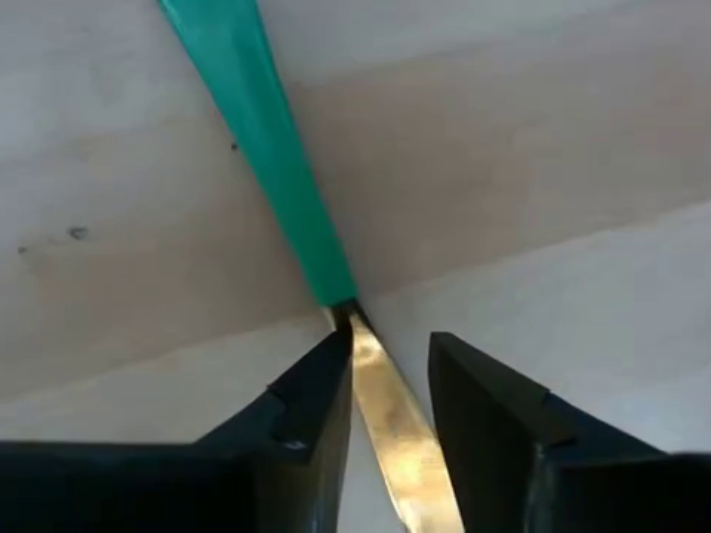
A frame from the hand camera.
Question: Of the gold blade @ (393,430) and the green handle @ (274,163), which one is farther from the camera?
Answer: The gold blade is the more distant one.

